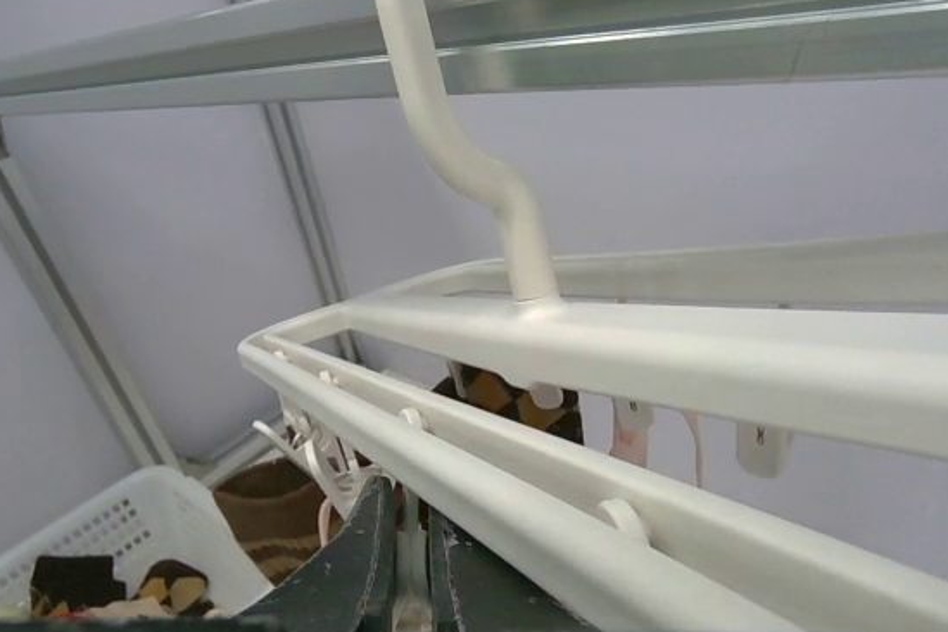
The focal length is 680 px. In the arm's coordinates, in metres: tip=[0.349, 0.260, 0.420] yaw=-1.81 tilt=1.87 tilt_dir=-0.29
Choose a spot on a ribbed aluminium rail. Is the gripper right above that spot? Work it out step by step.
Ribbed aluminium rail: at (574, 33)
Where the gripper would land: (418, 492)
Error right in the image ≈ 0.047 m
Error up in the image ≈ 0.045 m
Image right, in the arm's axes = (cos(yaw), sin(yaw)) = (cos(-1.81), sin(-1.81)) = (-0.237, -0.972)
Image up, in the arm's axes = (-sin(yaw), cos(yaw)) = (0.972, -0.237)
Move = error right × image right + error up × image up = 0.047 × (-0.237, -0.972) + 0.045 × (0.972, -0.237) = (0.033, -0.056) m
Goal = tip + move = (0.349, 0.260) + (0.033, -0.056) = (0.382, 0.204) m
Length of the move = √(0.033² + (-0.056)²) = 0.065 m
Lined up (within 0.02 m)? 0.065 ≥ 0.02, so no
